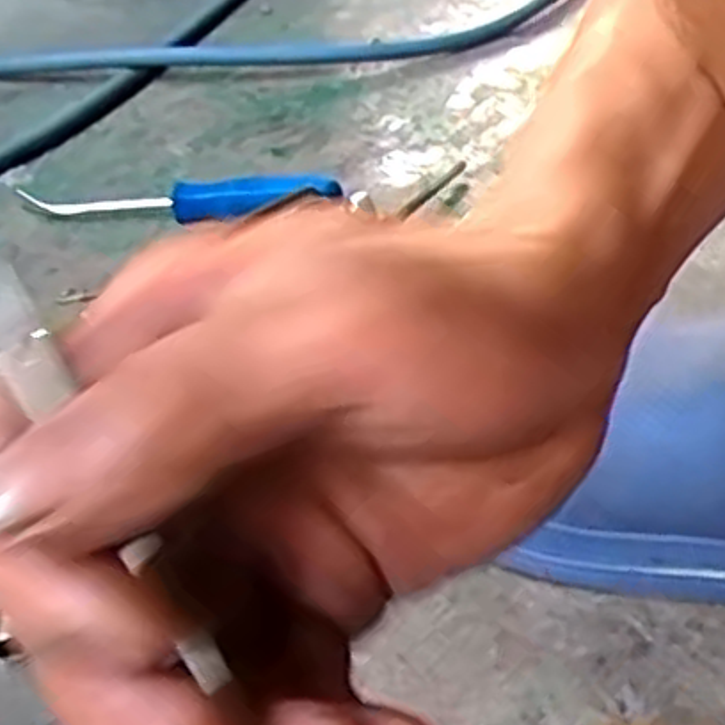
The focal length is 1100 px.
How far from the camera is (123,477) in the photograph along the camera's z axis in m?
0.168

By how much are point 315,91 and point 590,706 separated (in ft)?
1.753

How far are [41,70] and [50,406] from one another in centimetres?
71.7

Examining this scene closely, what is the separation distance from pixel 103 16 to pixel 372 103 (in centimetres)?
30.7

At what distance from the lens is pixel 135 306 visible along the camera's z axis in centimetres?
18.8

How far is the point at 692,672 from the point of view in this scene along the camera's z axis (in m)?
0.401

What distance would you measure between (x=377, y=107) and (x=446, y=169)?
11.2 cm

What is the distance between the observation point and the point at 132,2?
95.7 centimetres

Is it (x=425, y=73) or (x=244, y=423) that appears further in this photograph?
(x=425, y=73)

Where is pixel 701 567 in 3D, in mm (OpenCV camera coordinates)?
(131, 79, 414)

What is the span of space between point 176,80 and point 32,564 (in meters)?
0.697

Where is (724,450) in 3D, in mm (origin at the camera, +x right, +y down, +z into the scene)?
(139, 34, 412)

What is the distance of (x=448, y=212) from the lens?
665mm

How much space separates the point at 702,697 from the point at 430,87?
512 millimetres

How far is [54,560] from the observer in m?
0.165

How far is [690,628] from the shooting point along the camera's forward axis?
0.416 m

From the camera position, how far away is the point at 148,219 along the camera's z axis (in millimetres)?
678

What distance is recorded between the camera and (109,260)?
2.145ft

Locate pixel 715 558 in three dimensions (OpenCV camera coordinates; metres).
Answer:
(0.136, 0.076, 0.412)

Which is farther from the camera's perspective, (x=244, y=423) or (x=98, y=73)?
(x=98, y=73)
